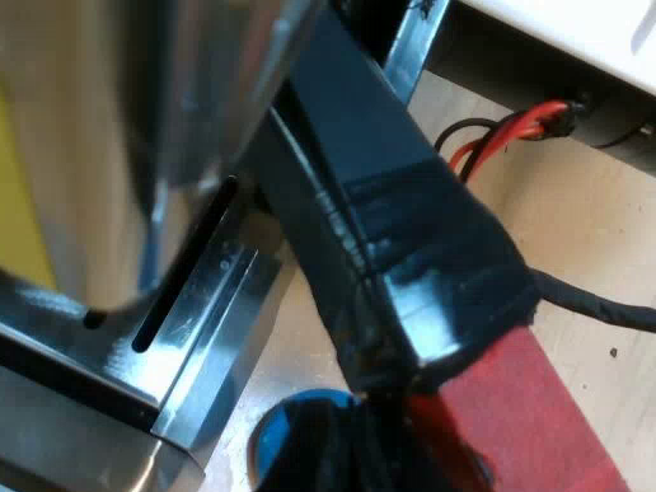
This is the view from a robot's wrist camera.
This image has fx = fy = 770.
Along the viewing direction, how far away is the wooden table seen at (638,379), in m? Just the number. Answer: 0.341
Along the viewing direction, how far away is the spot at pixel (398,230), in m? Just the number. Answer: 0.105
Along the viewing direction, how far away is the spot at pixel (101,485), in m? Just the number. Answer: 0.215
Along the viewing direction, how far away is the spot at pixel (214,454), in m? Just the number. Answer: 0.279
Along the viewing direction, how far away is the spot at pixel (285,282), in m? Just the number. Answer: 0.277
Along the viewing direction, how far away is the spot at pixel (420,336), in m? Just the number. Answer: 0.101
